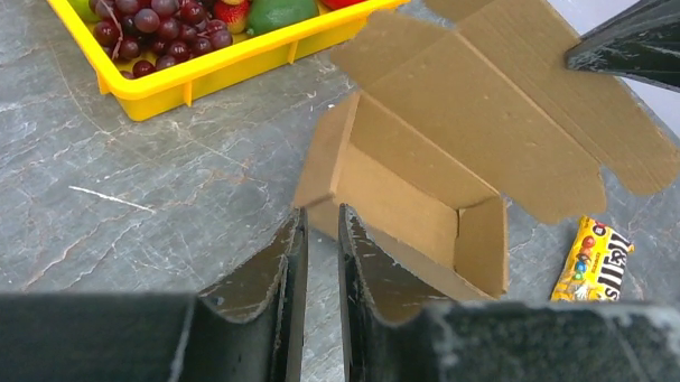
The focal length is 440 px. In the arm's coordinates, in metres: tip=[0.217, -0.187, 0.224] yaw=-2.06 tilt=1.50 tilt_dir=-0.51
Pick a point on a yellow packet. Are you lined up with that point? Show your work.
Yellow packet: pixel (594, 270)
Where the gripper would land if lowered straight down: (245, 357)
Gap right in the image ≈ 0.323 m
Gap up in the image ≈ 0.087 m
Image right, in the arm's axes = (cos(yaw), sin(yaw)) = (cos(-2.06), sin(-2.06)) = (-0.470, -0.883)
Image up, in the arm's axes = (-sin(yaw), cos(yaw)) = (0.883, -0.470)
Move = gap right × image right + gap up × image up = 0.323 × (-0.470, -0.883) + 0.087 × (0.883, -0.470) = (-0.075, -0.326) m
New position = tip + move = (0.217, -0.187) + (-0.075, -0.326) = (0.142, -0.513) m
Length of the move = √((-0.075)² + (-0.326)²) = 0.335 m
Lined up (within 0.02 m)? 0.335 ≥ 0.02, so no
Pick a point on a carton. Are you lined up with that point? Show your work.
Carton: pixel (469, 113)
Where the gripper would land if lowered straight down: (245, 357)
Gap right in the image ≈ 0.132 m
Gap up in the image ≈ 0.144 m
Image right, in the arm's axes = (cos(yaw), sin(yaw)) = (cos(-2.06), sin(-2.06)) = (-0.470, -0.883)
Image up, in the arm's axes = (-sin(yaw), cos(yaw)) = (0.883, -0.470)
Move = gap right × image right + gap up × image up = 0.132 × (-0.470, -0.883) + 0.144 × (0.883, -0.470) = (0.065, -0.184) m
New position = tip + move = (0.217, -0.187) + (0.065, -0.184) = (0.282, -0.371) m
Length of the move = √(0.065² + (-0.184)²) = 0.195 m
Lined up (within 0.02 m)? 0.195 ≥ 0.02, so no
